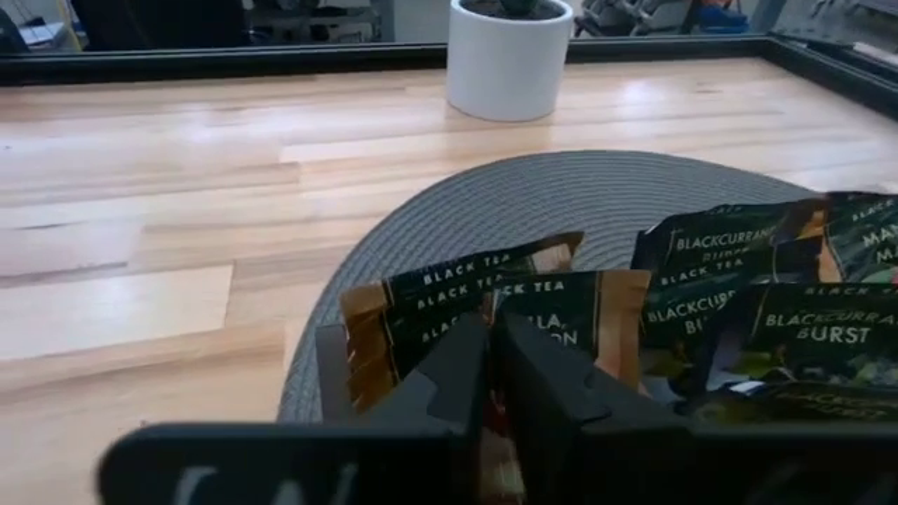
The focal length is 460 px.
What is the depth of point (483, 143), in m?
0.331
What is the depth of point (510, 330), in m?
0.093
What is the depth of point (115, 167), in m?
0.286
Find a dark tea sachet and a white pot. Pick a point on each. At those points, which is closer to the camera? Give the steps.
Dark tea sachet: pixel (699, 237), depth: about 13.5 cm
White pot: pixel (507, 51), depth: about 32.3 cm
Compare the depths: 13.5 < 32.3
Closer: dark tea sachet
